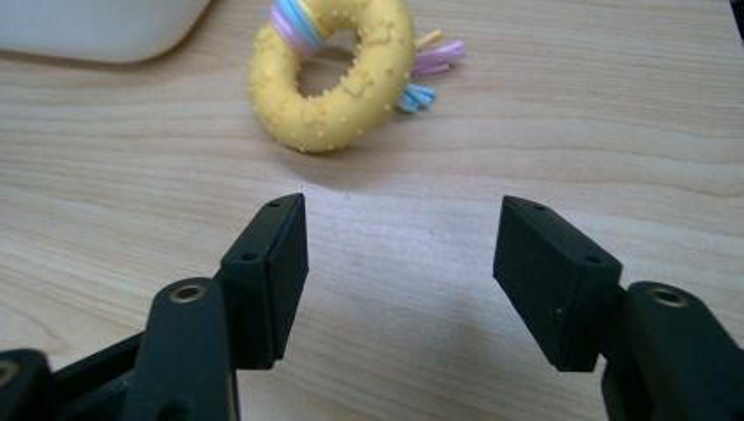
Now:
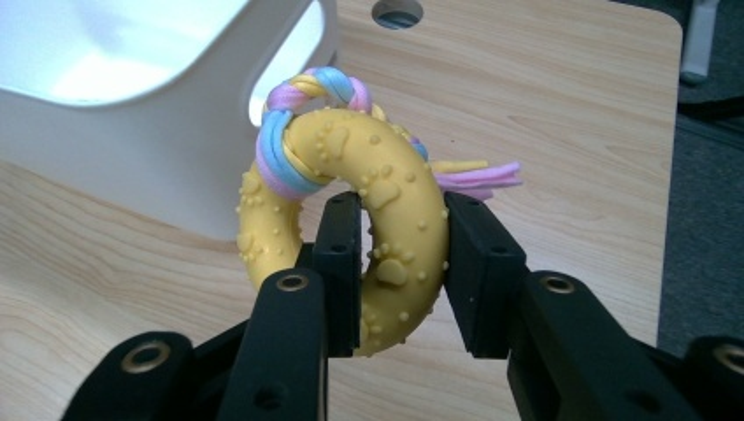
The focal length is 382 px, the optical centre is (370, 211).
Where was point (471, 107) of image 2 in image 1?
out of view
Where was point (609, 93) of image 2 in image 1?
out of view
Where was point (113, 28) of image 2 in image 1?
out of view
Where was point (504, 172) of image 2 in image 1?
moved
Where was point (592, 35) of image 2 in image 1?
out of view
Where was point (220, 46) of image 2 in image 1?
out of view
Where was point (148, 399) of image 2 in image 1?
on the gripper
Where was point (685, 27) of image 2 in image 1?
out of view
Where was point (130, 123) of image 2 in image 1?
out of view
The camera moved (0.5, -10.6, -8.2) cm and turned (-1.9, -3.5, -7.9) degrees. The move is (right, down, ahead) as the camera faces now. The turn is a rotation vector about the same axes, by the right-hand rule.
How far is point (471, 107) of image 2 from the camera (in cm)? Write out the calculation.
In image 1: out of view, so can't triangulate
Depth by eye ≈ 30.9 cm
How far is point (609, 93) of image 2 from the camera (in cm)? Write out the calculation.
In image 1: out of view, so can't triangulate
Depth by eye ≈ 31.1 cm
